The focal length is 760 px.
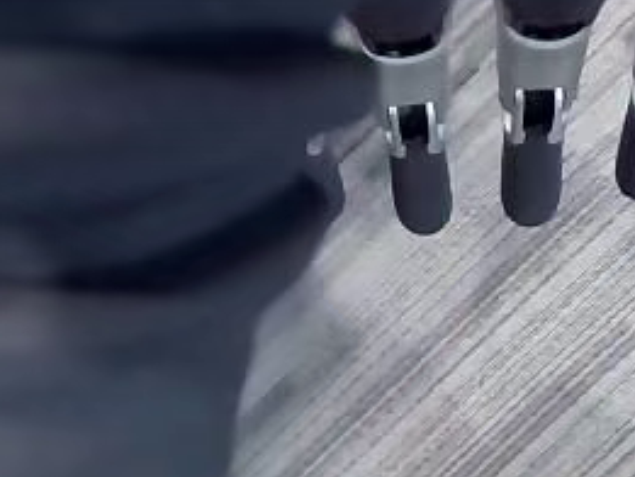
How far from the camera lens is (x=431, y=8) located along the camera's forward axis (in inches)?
5.22

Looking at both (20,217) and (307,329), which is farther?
(307,329)

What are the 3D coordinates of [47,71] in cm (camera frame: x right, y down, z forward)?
(-1.6, -1.0, 5.1)

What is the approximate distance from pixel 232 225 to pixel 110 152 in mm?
11

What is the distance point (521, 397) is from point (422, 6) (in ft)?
1.709

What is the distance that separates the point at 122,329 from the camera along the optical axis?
57 millimetres

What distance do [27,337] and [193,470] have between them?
18 mm

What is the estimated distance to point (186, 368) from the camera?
6.1 cm

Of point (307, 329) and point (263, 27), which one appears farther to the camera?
point (307, 329)

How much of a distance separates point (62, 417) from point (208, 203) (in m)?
0.019

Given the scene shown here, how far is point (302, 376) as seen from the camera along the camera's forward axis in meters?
0.686

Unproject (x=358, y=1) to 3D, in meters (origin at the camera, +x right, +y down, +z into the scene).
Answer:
(0.004, -0.019, 0.064)

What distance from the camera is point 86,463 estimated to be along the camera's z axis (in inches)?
2.36

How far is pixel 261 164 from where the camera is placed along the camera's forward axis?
0.060 meters

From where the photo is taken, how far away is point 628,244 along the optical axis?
0.614m

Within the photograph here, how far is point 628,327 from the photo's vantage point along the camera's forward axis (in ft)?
1.930

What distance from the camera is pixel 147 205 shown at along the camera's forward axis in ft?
0.185

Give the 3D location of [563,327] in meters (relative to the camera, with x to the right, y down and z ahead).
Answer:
(0.201, 0.072, 0.608)
